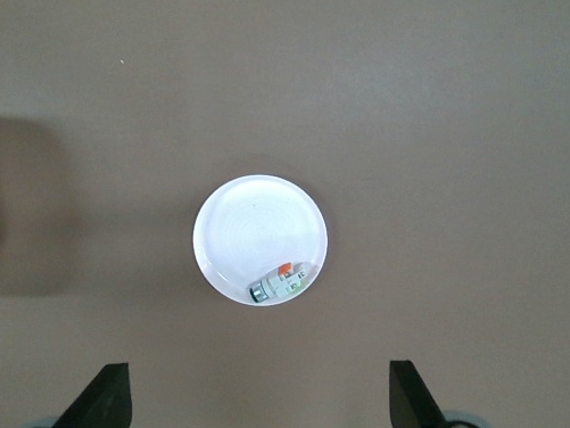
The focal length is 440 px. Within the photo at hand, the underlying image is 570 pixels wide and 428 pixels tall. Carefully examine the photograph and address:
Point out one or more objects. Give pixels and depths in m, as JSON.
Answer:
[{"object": "pink plate", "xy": [261, 238], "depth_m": 0.620}]

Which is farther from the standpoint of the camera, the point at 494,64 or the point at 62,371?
the point at 62,371

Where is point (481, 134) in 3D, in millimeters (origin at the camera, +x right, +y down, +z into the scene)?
(268, -108, 593)

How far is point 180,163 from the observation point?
2.003 feet

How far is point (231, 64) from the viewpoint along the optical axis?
0.58m

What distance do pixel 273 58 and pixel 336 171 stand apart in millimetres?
172

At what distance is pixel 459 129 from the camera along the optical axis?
59.2 centimetres

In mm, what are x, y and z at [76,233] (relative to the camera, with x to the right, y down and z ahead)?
(-299, 29, 633)

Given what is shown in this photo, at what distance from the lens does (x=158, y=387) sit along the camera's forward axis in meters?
0.67

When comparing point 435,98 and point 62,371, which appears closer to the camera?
point 435,98

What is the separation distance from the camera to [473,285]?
2.069ft

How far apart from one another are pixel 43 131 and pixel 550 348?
79.2 cm

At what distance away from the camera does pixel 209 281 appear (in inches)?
24.38

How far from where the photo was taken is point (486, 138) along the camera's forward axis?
0.59m

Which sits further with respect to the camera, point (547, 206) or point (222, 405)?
point (222, 405)

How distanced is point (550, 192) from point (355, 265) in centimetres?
28.8

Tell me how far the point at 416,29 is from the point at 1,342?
749 mm

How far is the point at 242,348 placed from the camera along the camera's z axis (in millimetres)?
658
